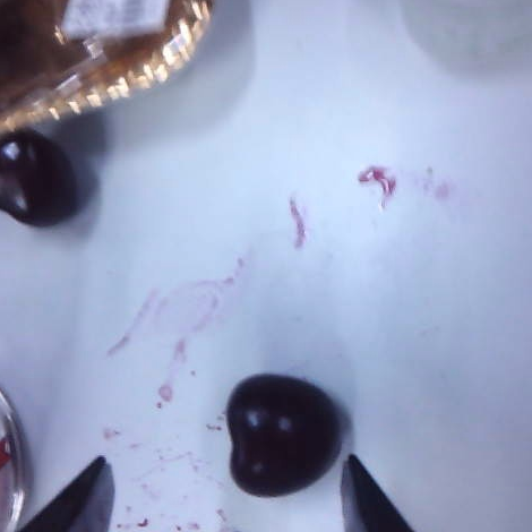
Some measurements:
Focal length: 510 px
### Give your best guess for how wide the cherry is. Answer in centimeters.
2.7 cm

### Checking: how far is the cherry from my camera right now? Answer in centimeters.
11.7 cm

